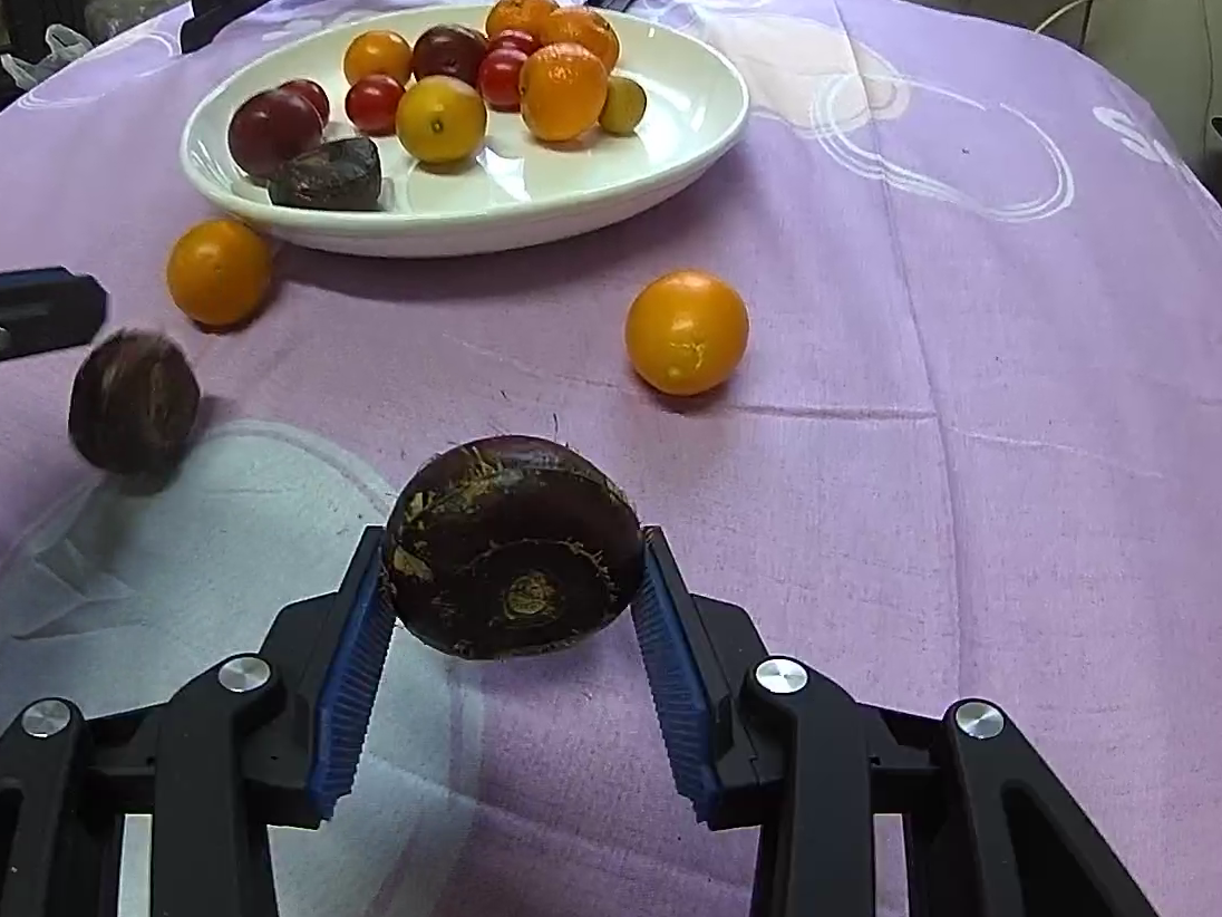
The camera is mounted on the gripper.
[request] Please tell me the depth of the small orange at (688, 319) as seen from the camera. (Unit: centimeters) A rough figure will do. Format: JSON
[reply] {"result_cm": 18}
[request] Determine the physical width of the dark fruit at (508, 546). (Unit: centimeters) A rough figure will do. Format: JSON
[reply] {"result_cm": 4}
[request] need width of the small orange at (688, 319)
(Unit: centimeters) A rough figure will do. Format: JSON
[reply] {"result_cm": 3}
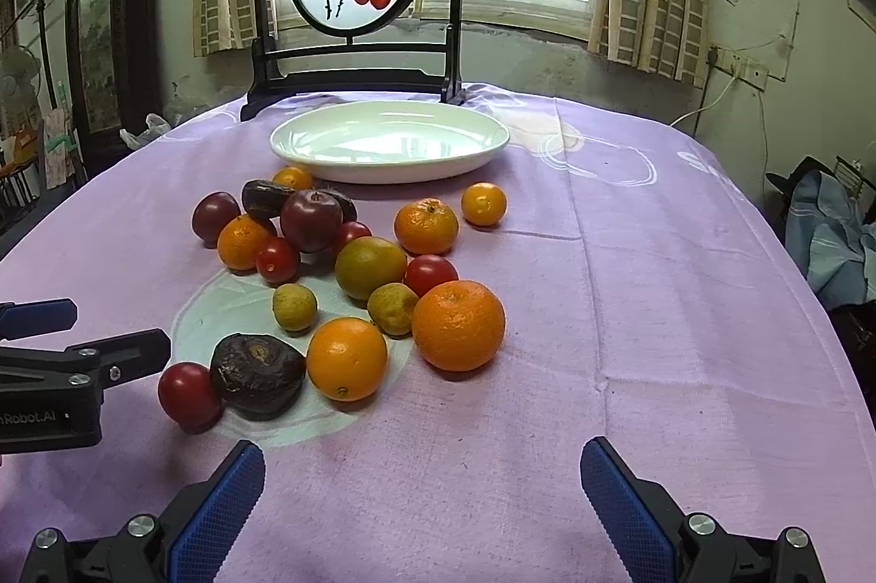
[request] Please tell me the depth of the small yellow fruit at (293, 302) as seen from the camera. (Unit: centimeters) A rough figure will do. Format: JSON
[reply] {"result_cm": 20}
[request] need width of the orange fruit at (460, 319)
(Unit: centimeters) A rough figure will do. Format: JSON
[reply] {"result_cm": 4}
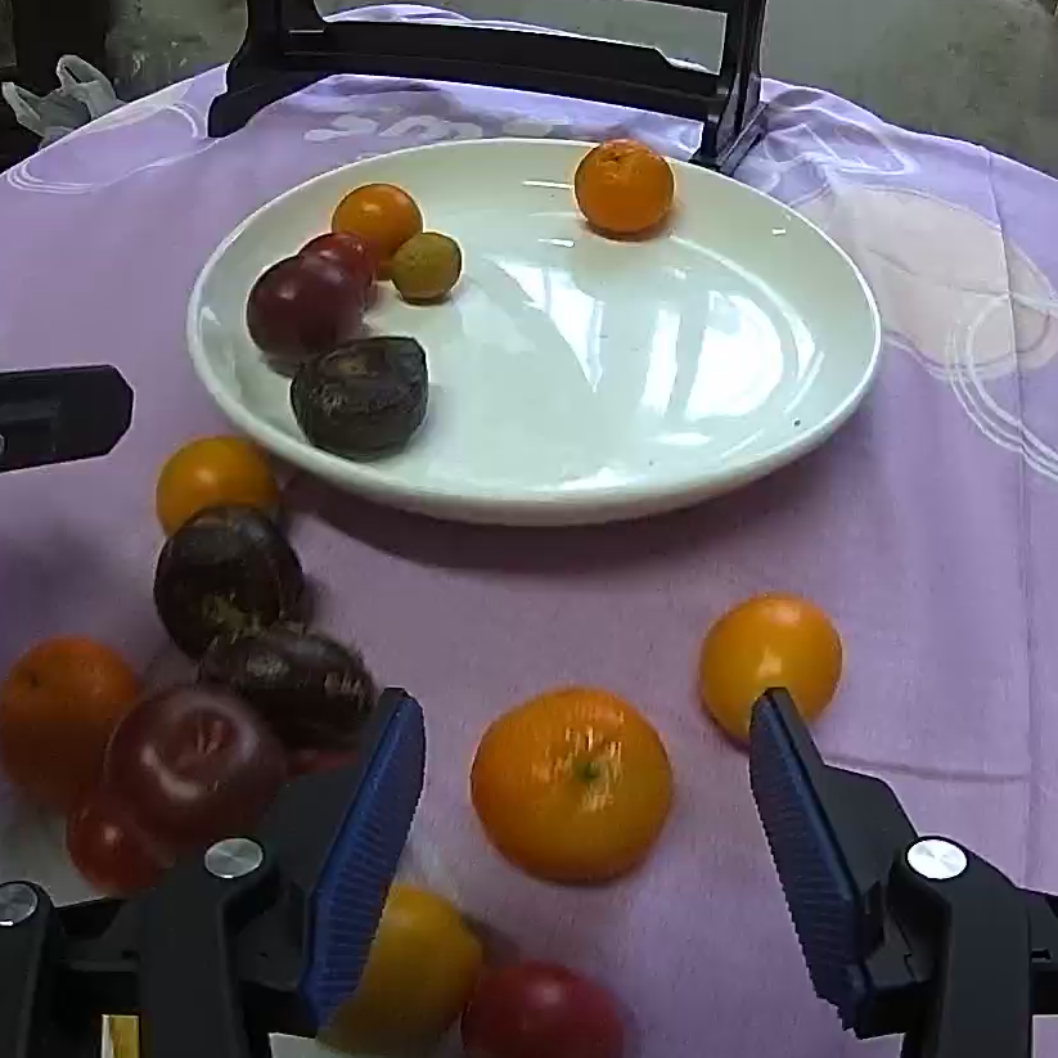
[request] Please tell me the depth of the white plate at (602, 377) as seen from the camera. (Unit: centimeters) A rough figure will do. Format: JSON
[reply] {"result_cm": 28}
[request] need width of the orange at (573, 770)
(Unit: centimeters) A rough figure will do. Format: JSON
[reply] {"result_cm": 4}
